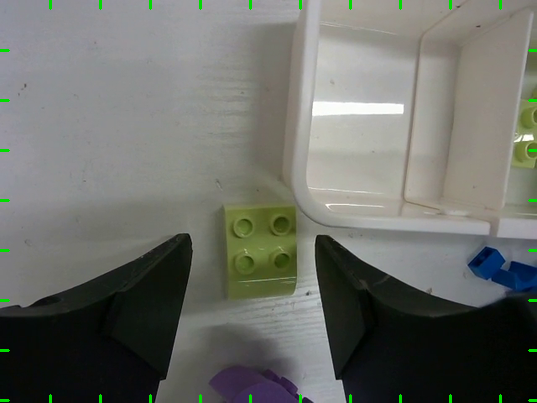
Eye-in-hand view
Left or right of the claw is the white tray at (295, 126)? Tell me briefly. Right, that's it.
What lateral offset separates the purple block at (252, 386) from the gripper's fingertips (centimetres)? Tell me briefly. 0.2 centimetres to the left to line up with the purple block at (252, 386).
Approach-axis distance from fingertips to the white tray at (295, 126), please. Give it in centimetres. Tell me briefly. Approx. 0.6 centimetres.
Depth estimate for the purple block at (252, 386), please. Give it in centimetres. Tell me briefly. 13.7 centimetres.
